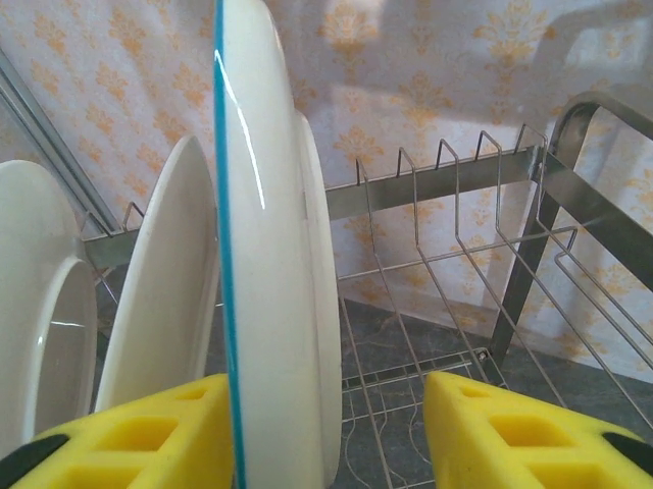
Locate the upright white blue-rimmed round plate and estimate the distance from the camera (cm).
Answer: x=270, y=255, 6.6 centimetres
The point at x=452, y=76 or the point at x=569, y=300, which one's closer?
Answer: the point at x=452, y=76
